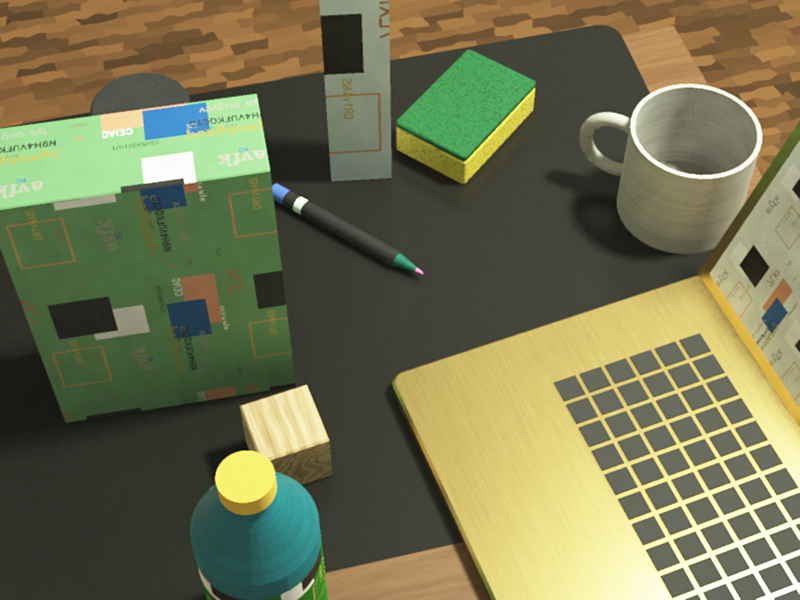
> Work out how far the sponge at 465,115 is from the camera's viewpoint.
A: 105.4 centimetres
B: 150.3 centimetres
A: 105.4 centimetres
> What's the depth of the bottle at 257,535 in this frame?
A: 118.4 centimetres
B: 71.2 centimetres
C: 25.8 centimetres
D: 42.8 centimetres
B: 71.2 centimetres
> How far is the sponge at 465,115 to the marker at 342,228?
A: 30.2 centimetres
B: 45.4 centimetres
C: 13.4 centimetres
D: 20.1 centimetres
C: 13.4 centimetres
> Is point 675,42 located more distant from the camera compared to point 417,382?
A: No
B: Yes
B: Yes
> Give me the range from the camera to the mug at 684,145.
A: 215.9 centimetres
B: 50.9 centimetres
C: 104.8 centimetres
C: 104.8 centimetres
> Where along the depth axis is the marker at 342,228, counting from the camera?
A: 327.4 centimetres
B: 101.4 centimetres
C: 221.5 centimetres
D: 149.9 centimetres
B: 101.4 centimetres
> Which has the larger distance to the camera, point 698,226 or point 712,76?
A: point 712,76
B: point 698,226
A: point 712,76
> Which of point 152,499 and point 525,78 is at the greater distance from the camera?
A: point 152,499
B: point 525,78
B: point 525,78
